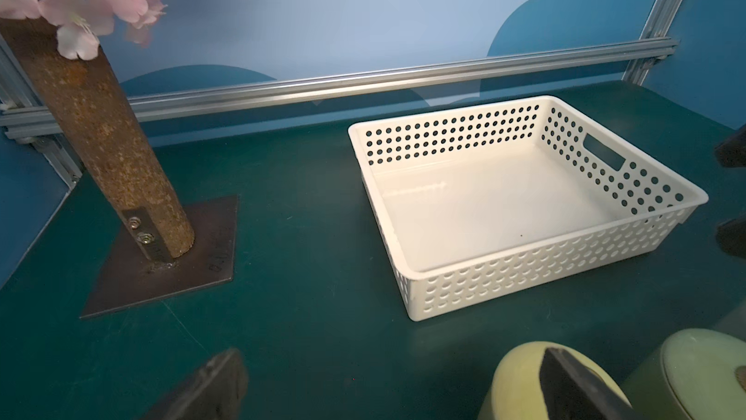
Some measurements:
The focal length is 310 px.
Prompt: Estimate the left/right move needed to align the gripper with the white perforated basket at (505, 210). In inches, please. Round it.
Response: Right: 6 in

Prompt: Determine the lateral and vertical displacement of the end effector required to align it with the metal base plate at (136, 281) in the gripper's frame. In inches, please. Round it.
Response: Left: 11 in, down: 6 in

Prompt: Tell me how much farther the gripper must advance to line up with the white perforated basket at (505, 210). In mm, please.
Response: About 279 mm

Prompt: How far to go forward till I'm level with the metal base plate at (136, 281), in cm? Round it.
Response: About 18 cm

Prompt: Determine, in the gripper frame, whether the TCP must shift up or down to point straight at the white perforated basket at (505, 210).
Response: Down

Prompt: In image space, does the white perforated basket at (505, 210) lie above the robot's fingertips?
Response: Yes

